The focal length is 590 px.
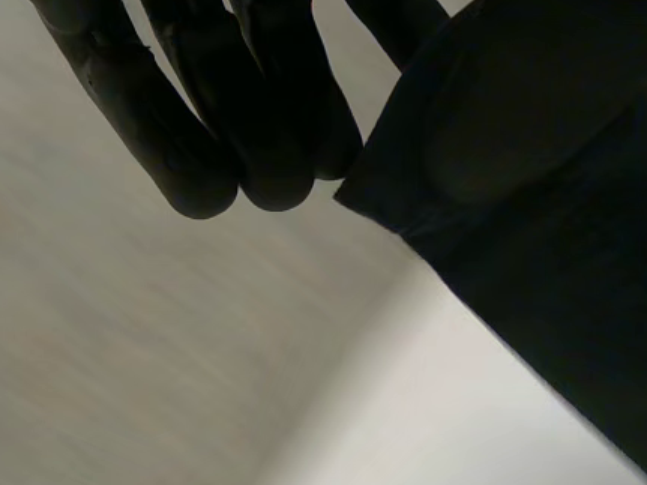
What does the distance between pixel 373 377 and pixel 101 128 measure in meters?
0.384

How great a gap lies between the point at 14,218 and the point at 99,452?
23.6cm

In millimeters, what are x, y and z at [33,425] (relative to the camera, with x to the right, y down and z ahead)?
(-268, 169, 558)

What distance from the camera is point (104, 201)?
568 millimetres

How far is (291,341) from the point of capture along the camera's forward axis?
63.0cm

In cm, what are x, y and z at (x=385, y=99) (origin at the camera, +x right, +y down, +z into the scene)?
(6.9, -16.1, 65.7)

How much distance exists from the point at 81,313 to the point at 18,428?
11.7cm

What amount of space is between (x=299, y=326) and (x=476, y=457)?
0.221m

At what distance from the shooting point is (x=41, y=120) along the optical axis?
54.8 centimetres

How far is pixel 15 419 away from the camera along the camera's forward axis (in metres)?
0.553

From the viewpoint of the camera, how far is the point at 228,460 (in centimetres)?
61.3

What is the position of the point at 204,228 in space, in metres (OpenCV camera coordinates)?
(-0.119, -0.014, 0.597)

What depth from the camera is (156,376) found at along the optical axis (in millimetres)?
589

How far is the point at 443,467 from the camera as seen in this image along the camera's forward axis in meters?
0.522

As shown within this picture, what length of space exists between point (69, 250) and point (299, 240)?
0.734ft

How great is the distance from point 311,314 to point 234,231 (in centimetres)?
12.1

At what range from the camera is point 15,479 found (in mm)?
556

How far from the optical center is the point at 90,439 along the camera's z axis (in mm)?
574
